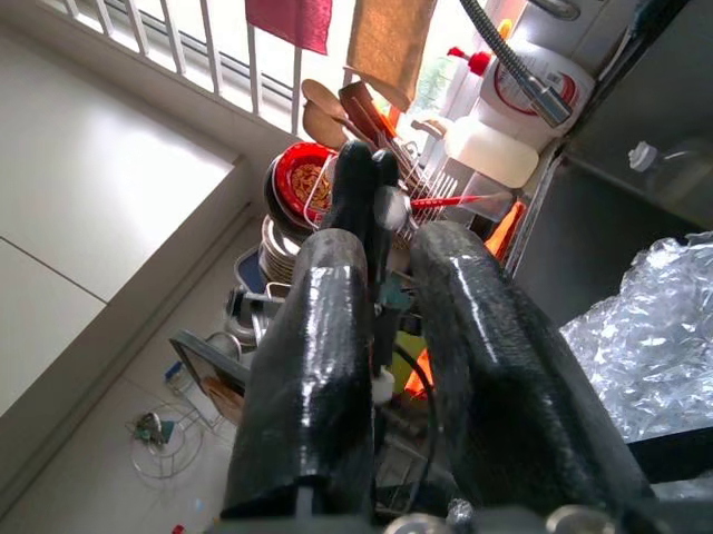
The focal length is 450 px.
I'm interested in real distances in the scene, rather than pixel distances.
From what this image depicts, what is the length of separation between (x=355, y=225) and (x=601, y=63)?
1.739ft

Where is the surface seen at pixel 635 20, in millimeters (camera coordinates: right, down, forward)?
(310, -264, 495)

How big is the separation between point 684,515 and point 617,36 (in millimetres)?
621

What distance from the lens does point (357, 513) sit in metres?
0.063

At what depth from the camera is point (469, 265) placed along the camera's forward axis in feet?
0.243

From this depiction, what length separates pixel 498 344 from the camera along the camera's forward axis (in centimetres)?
6.1

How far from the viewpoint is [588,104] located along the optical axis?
588 mm

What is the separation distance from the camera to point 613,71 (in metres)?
0.551

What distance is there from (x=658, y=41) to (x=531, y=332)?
0.573 metres

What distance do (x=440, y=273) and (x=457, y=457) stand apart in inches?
1.14

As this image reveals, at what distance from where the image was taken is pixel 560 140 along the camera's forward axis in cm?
66.7

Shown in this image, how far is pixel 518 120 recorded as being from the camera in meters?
0.572

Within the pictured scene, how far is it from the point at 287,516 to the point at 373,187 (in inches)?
5.94

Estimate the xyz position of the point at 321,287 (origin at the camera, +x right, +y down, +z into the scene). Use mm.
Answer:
(-5, 4, 69)

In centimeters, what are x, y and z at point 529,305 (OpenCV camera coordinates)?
(2.7, 0.7, 6.9)

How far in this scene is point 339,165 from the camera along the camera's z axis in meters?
0.192

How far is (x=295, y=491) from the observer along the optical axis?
5.7 cm
